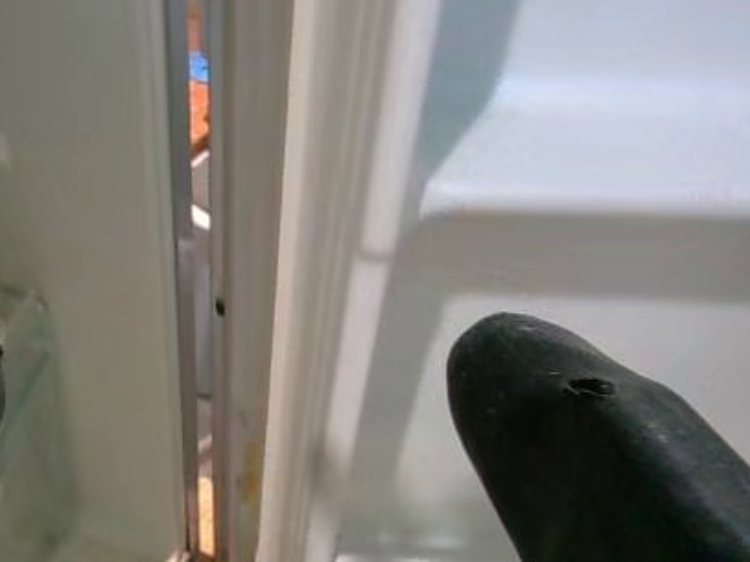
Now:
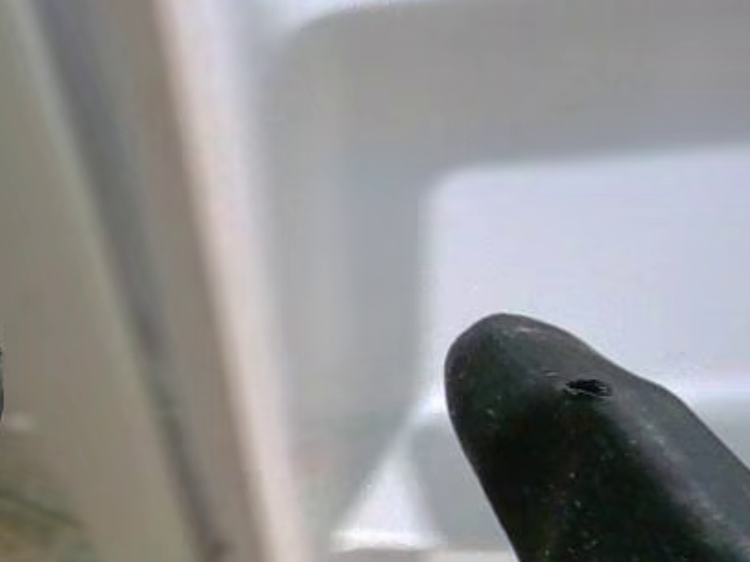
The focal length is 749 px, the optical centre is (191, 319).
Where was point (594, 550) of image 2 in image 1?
on the gripper
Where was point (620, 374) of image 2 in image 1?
on the gripper
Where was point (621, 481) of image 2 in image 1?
on the gripper
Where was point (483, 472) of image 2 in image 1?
on the gripper
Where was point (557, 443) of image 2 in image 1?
on the gripper
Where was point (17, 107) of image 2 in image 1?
out of view
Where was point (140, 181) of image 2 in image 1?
out of view
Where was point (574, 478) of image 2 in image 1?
on the gripper
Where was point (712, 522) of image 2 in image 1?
on the gripper
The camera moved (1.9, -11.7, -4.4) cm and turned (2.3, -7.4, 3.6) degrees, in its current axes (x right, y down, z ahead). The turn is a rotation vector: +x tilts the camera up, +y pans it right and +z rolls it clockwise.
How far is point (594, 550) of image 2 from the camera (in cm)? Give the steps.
Same point in image 1: it moves with the camera, so can't triangulate
Depth by eye ≈ 7.2 cm
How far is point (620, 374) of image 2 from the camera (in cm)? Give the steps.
Same point in image 1: it moves with the camera, so can't triangulate
Depth by eye ≈ 7.5 cm
